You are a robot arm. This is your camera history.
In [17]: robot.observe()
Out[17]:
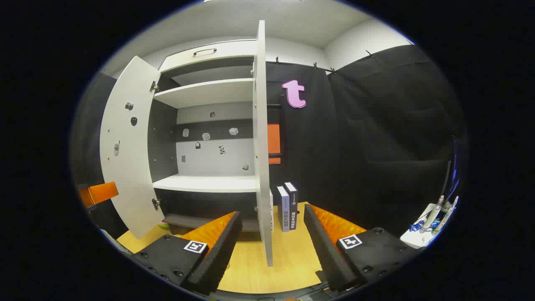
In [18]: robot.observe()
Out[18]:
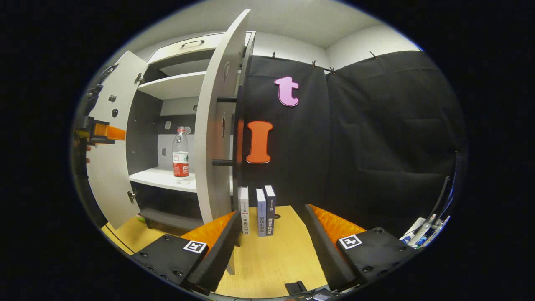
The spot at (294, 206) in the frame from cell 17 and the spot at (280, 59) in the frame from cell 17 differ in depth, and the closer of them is the spot at (294, 206) in the frame from cell 17.
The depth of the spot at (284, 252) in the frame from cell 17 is 43.0 cm.
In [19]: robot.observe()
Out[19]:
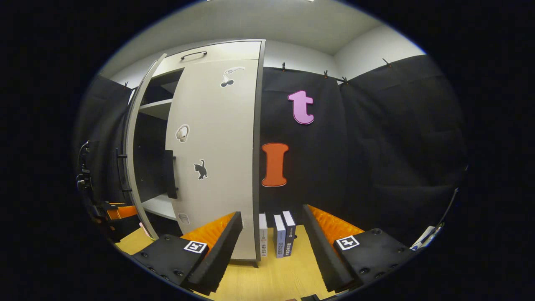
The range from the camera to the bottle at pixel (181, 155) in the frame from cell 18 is 38.5 cm.
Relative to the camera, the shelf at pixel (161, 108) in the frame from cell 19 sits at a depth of 37.0 cm.
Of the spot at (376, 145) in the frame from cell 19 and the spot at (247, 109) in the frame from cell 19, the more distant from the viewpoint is the spot at (376, 145) in the frame from cell 19.
